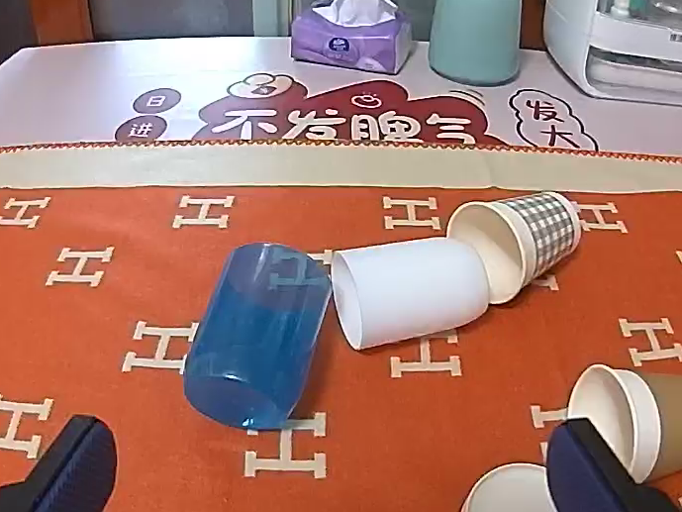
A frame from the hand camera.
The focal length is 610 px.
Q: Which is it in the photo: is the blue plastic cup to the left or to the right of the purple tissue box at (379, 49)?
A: left
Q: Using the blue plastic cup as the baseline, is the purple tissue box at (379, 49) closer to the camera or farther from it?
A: farther
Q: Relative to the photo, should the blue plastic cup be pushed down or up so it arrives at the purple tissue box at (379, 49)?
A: up
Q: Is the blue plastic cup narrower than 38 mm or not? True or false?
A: false
